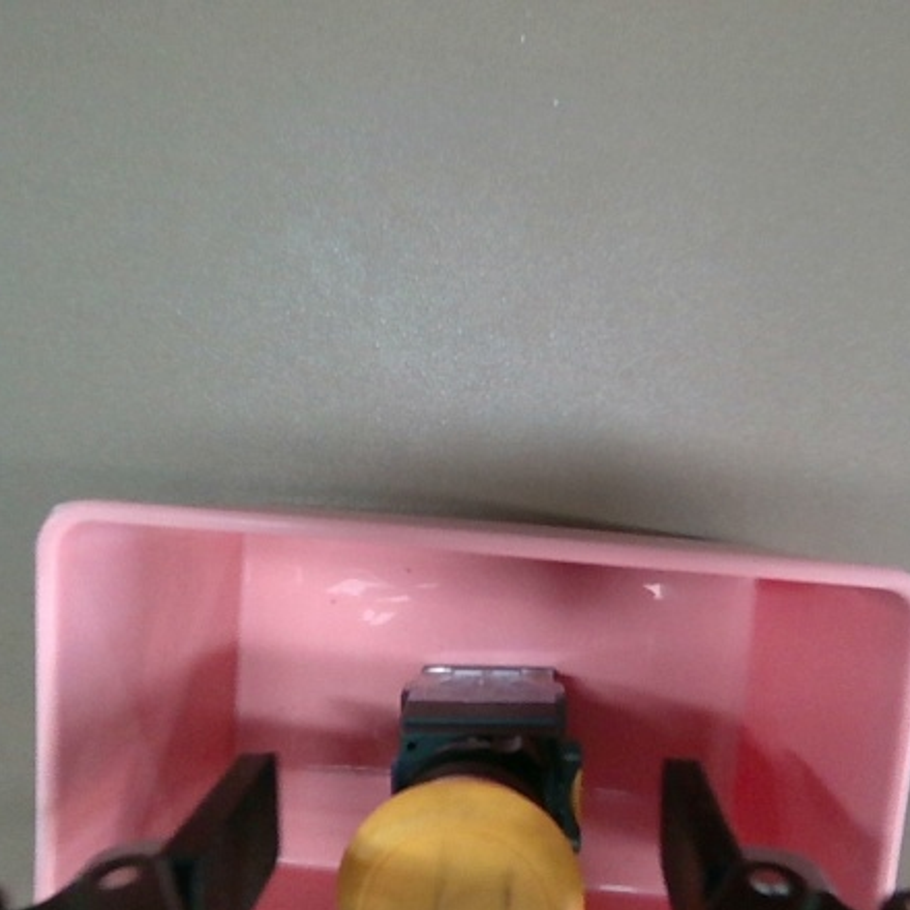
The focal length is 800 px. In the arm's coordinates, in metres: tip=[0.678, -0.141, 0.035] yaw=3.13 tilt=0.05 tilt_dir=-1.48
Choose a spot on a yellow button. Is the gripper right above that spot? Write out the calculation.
Yellow button: at (462, 894)
Where the gripper would land: (475, 790)
Gap right in the picture ~ 0.001 m
Gap up in the picture ~ 0.003 m
Picture right, in the arm's axes = (cos(yaw), sin(yaw)) = (cos(3.13), sin(3.13)) = (-1.000, 0.012)
Picture up, in the arm's axes = (-sin(yaw), cos(yaw)) = (-0.012, -1.000)
Move = gap right * picture right + gap up * picture up = 0.001 * (-1.000, 0.012) + 0.003 * (-0.012, -1.000) = (-0.001, -0.003) m
New position = tip + move = (0.678, -0.141) + (-0.001, -0.003) = (0.677, -0.144) m
Length of the move = sqrt((-0.001)**2 + (-0.003)**2) = 0.003 m
Lined up (within 0.02 m)? 0.003 < 0.02, so yes
